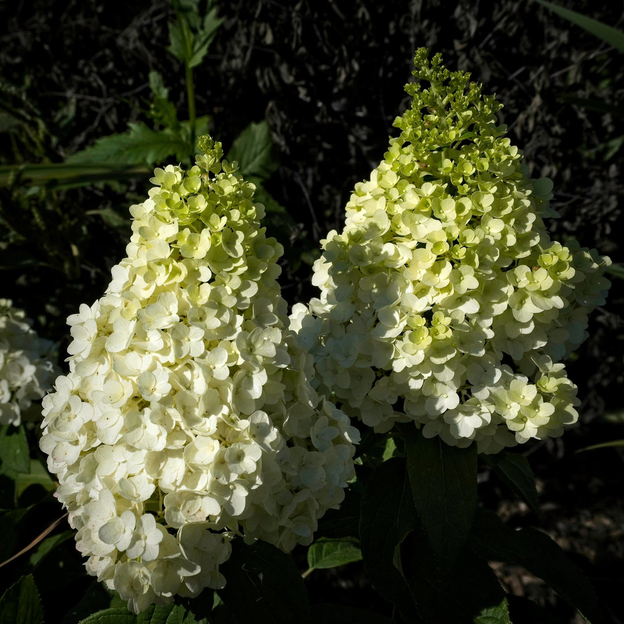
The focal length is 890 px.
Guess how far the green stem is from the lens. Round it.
0.65 m

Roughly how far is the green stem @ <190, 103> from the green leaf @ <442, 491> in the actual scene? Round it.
0.37 m

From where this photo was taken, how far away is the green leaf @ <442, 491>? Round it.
0.40 m

